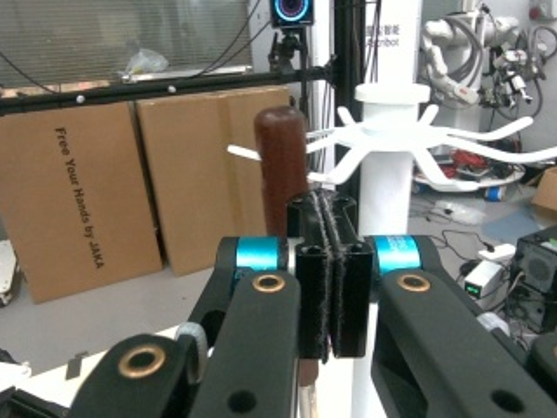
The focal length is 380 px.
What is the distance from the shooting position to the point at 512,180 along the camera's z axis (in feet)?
8.954

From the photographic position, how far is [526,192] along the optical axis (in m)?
2.773

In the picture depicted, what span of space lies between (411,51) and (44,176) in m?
2.102

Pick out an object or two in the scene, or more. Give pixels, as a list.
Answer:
- brown handle (281, 166)

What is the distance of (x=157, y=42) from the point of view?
238.4 centimetres

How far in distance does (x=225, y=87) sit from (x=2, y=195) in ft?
3.892

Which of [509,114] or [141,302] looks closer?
[141,302]

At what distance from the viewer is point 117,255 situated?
1956 mm

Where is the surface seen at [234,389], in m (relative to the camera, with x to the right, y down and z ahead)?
(-0.006, 0.023, 0.048)

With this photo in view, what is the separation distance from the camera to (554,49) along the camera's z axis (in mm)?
2731

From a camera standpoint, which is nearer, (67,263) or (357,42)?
(357,42)

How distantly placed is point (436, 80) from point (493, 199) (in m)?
0.939

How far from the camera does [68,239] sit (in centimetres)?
183.2

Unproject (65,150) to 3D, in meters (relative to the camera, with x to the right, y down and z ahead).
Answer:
(-0.962, -0.263, 1.699)

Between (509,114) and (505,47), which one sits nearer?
(505,47)

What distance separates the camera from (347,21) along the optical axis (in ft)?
3.941

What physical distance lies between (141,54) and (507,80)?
240.9 cm

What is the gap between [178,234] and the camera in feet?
6.503
